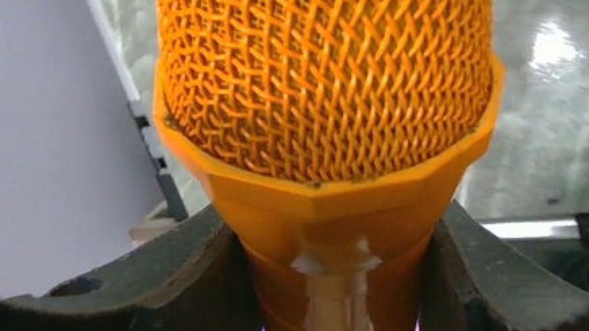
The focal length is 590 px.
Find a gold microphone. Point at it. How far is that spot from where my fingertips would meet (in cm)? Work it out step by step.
Where the fingertips would meet: at (347, 177), depth ≈ 14.9 cm
Gold microphone: at (331, 72), depth ≈ 7.3 cm
Forward = object depth - fingertip depth = 7.3 - 14.9 = -7.6 cm
Right of the fingertips ≈ 0.1 cm
Down from the fingertips ≈ -2.2 cm
Distance = sqrt(forward^2 + right^2 + down^2) = sqrt((-7.6)^2 + 0.1^2 + (-2.2)^2) = 7.9 cm
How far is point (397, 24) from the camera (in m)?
0.073
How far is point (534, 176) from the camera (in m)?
0.273
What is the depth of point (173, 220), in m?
0.389
